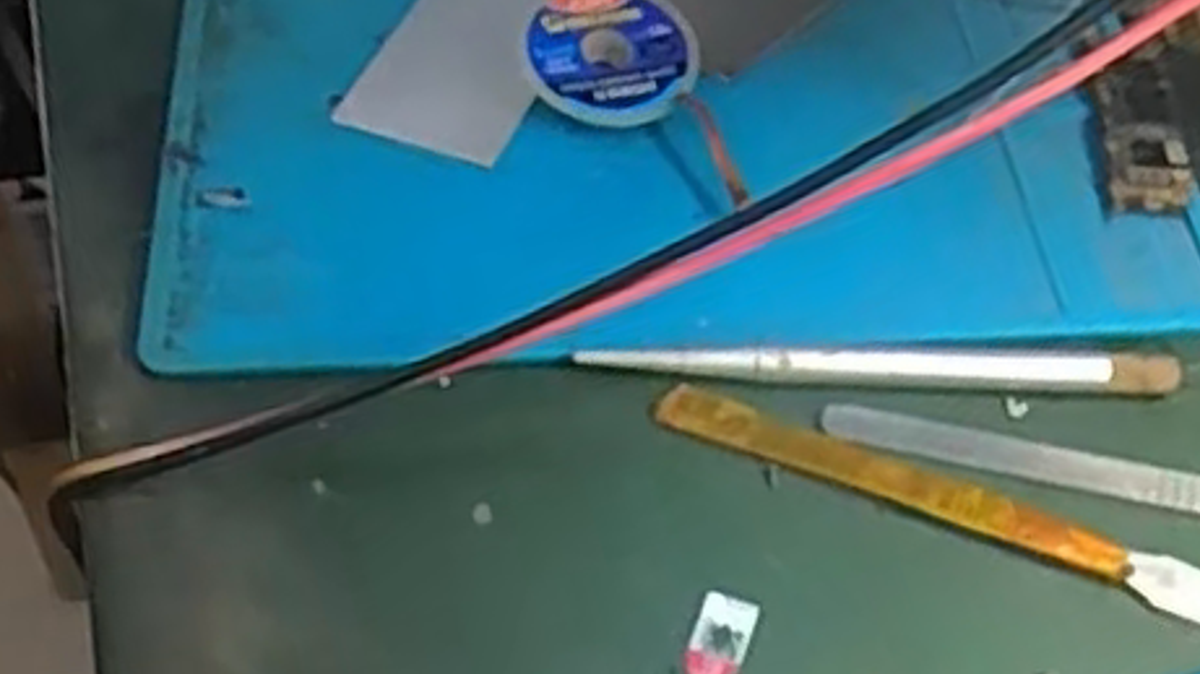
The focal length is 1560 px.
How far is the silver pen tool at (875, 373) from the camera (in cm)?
33.6
